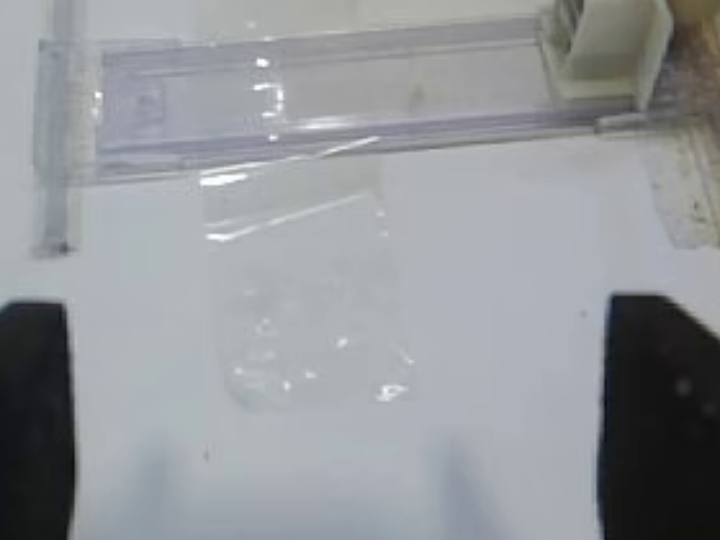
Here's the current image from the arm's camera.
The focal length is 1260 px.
What's the camera's distance to pixel [713, 479], in cm? Just the number.
Answer:
9
How far is it from pixel [713, 479] over to pixel [3, 443], in cm? Just the number.
Answer:
5
How far does the camera sit from pixel [585, 335], in cm? Just the number.
Answer:
30
